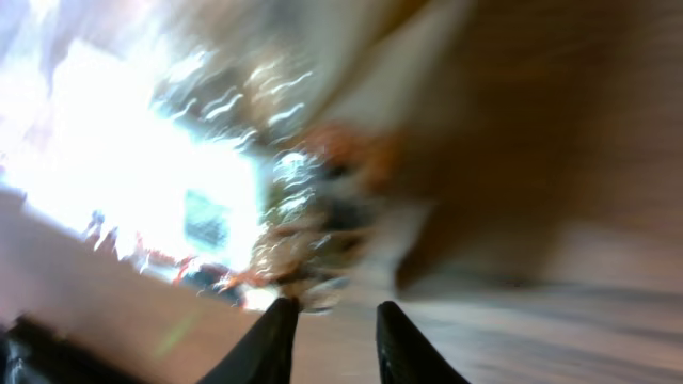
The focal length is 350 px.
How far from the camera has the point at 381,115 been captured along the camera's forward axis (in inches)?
3.04

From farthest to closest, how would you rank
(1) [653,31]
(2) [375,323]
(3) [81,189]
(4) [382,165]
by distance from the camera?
1. (3) [81,189]
2. (2) [375,323]
3. (4) [382,165]
4. (1) [653,31]

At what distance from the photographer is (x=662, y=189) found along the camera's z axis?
0.204ft

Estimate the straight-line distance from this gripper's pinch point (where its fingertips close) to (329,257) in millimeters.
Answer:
16

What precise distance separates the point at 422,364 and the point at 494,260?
36 millimetres

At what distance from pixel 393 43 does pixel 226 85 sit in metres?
0.046

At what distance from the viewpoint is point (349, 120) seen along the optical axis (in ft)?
0.265

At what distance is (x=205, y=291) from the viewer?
0.485 feet

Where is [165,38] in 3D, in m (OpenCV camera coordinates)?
(-0.046, -0.040, 0.091)

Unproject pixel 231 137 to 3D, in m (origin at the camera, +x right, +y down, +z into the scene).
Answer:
(-0.030, -0.015, 0.095)

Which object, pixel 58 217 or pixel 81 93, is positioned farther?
pixel 58 217

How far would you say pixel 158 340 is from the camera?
200 mm

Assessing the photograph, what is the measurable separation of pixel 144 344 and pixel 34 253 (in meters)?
0.088

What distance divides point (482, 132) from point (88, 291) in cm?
23.9

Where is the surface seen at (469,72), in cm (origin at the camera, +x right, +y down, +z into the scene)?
(2.5, -2.3, 6.6)

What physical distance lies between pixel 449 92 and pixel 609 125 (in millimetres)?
28

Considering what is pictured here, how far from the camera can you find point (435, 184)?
8.0cm

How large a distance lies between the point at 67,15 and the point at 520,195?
0.436 ft

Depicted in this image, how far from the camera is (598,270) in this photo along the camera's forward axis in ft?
0.244

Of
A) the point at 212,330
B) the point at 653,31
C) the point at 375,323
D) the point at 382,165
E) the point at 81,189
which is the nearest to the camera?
the point at 653,31

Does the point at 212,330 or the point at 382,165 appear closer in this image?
the point at 382,165

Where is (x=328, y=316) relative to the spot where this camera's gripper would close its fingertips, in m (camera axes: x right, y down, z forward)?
(-0.004, 0.009, 0.027)

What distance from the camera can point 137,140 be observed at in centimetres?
11.3

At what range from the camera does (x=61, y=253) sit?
7.66 inches

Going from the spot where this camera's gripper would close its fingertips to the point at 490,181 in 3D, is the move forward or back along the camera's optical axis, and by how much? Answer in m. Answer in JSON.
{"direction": "back", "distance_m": 0.020}

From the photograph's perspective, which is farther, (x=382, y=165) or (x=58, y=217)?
(x=58, y=217)

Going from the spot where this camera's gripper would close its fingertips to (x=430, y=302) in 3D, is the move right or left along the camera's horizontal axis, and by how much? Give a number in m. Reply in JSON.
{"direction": "right", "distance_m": 0.026}
